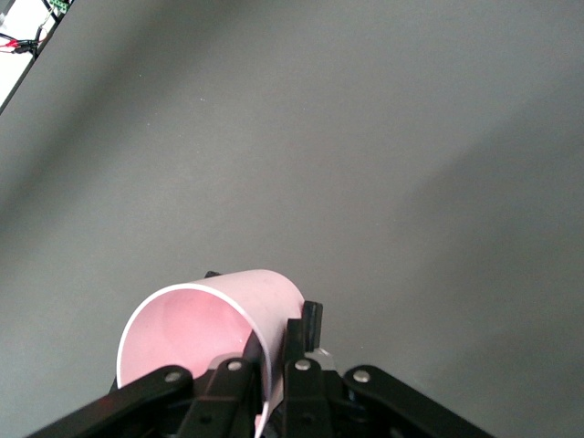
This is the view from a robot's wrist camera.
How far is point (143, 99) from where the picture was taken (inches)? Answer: 21.9
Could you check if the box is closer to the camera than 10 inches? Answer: Not in the image
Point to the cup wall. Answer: (265, 301)
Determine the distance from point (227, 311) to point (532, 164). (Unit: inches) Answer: 19.3
